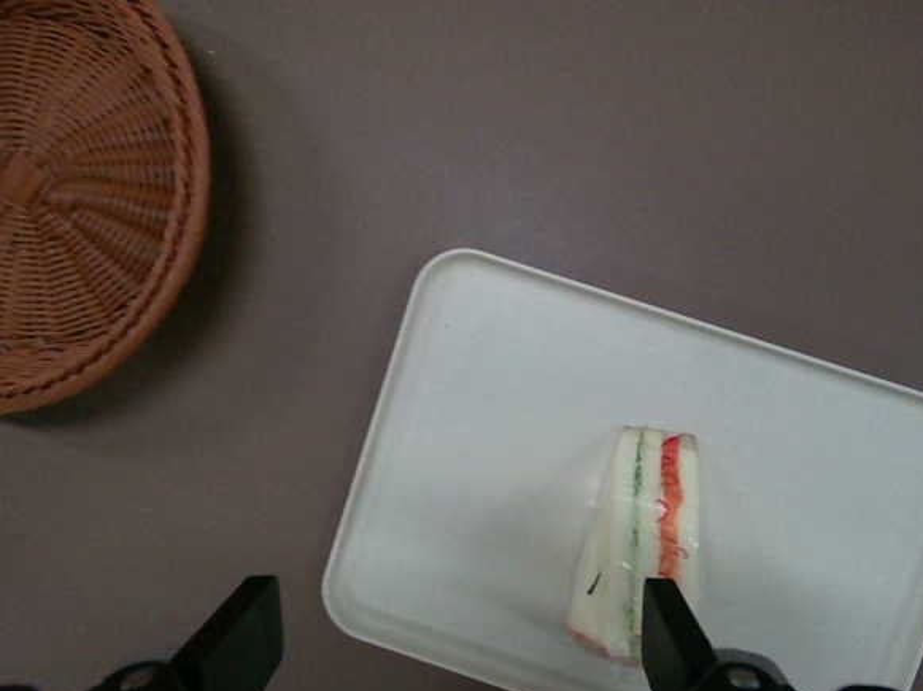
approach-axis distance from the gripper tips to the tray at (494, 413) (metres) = 0.242
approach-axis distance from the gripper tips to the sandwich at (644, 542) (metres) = 0.182
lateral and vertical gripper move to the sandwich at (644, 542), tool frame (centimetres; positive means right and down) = (8.9, 6.7)
